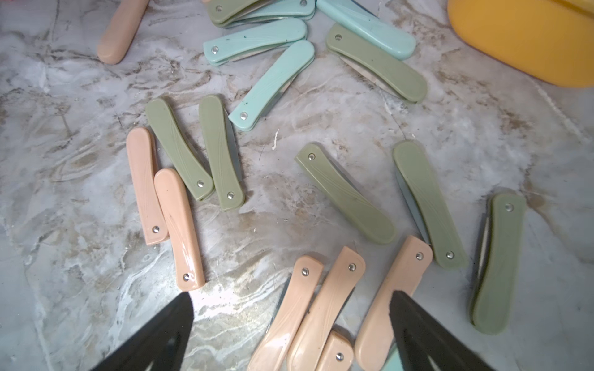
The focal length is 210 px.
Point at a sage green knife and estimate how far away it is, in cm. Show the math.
Location: (196, 179)
Endpoints: (150, 101), (206, 196)
Apparent span = sqrt((206 - 150)**2 + (196 - 101)**2) = 110 px
Actual span ~ 9.8 cm
Depth = focal length * actual span / apparent span = 210 * 9.8 / 110 = 18.7 cm
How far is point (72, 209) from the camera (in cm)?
19.4
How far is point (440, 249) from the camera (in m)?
0.160
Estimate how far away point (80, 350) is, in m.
0.178
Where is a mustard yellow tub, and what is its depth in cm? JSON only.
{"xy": [537, 35], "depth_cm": 14.4}
